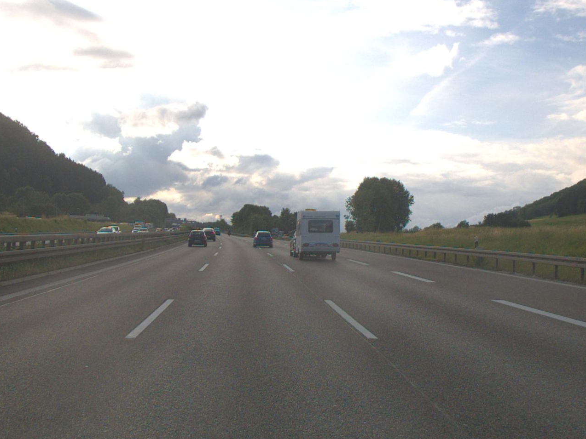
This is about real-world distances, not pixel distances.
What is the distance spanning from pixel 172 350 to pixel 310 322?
363cm

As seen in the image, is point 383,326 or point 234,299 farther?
point 234,299

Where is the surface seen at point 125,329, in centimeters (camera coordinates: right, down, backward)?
(-257, 162, -1134)

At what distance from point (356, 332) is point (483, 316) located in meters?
3.38

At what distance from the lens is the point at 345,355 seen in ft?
29.9

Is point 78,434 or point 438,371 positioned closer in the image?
point 78,434

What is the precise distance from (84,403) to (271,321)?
617cm

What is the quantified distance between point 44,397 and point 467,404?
3790mm

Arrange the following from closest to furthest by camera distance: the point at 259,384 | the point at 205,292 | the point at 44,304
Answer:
the point at 259,384
the point at 44,304
the point at 205,292

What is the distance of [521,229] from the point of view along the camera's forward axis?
4934 cm

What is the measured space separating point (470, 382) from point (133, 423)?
3518mm

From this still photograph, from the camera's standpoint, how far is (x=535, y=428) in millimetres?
5845

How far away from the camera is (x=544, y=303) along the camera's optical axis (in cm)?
1607

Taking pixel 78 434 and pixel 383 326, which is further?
pixel 383 326

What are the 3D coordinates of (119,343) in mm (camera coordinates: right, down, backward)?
(-2330, 1588, -9949)

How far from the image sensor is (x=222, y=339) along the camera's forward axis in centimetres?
1027

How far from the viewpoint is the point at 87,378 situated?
754 centimetres

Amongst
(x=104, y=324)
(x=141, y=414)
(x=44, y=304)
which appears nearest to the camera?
(x=141, y=414)

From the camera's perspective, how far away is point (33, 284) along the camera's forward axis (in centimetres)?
2014

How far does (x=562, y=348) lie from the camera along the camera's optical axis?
9.83m

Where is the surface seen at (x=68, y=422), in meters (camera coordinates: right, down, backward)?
(-1.75, 1.51, -5.74)

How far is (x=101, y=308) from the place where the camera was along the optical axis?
46.9ft

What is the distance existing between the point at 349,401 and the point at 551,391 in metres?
2.10
